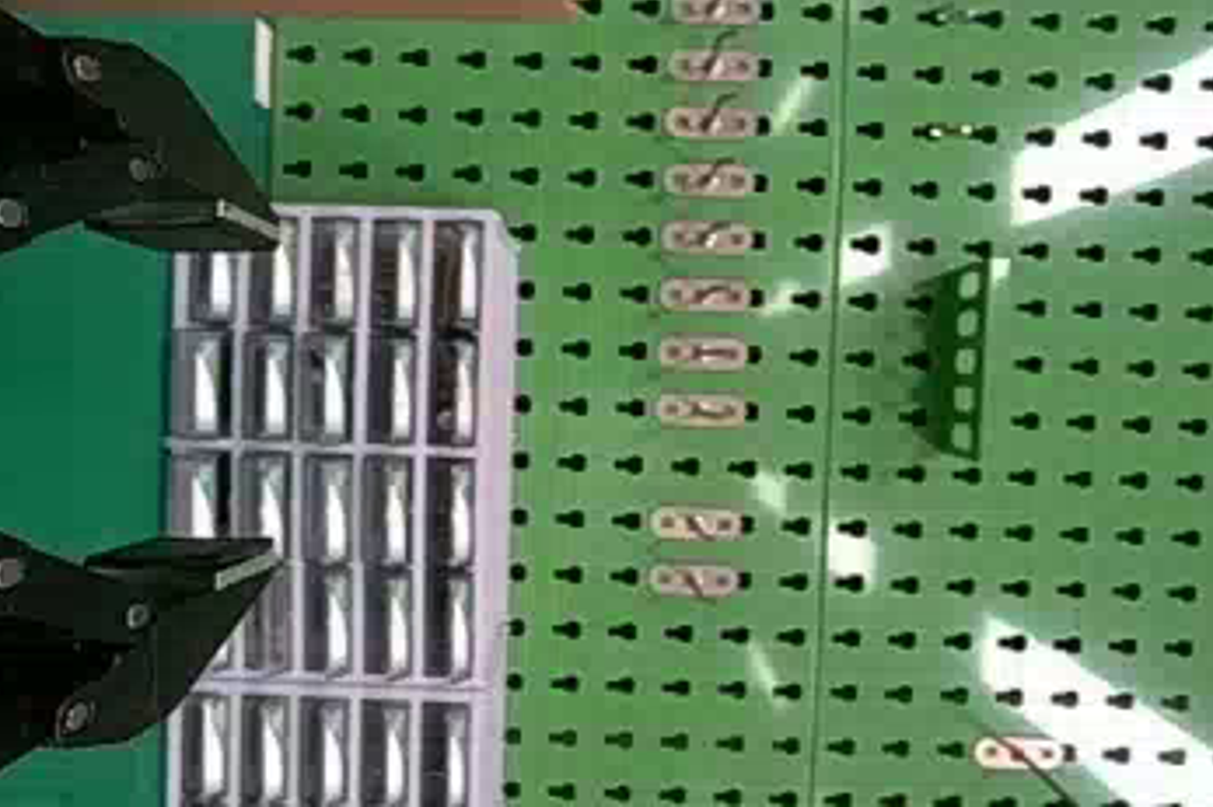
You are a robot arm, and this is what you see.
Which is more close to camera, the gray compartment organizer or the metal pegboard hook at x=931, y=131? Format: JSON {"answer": "gray compartment organizer"}
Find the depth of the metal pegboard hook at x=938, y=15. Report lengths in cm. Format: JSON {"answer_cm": 72.2}
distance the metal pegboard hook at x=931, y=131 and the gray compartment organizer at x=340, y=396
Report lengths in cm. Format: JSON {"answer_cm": 60.1}
